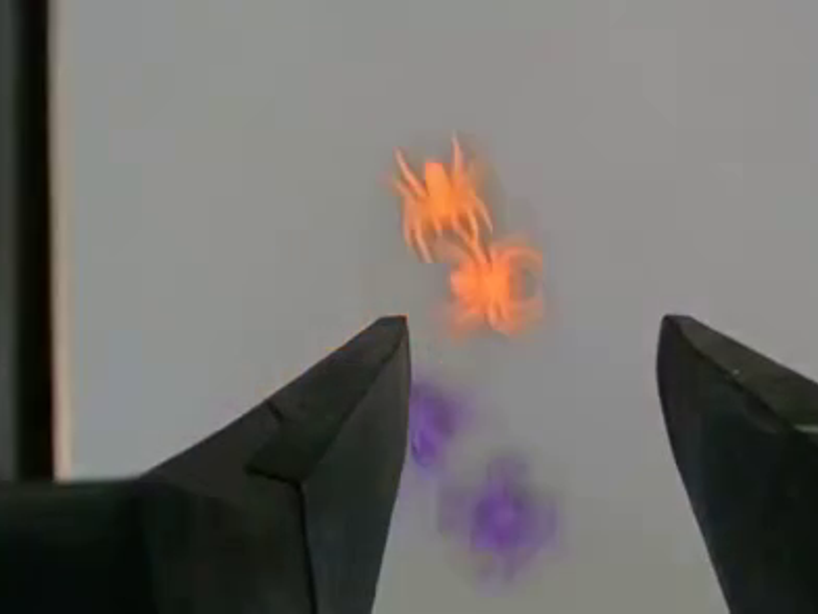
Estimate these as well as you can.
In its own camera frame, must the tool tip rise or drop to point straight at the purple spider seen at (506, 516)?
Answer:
down
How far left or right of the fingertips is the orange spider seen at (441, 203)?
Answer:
left by 20 mm
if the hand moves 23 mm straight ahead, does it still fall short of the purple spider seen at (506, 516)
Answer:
yes
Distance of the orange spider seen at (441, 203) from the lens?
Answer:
196 mm
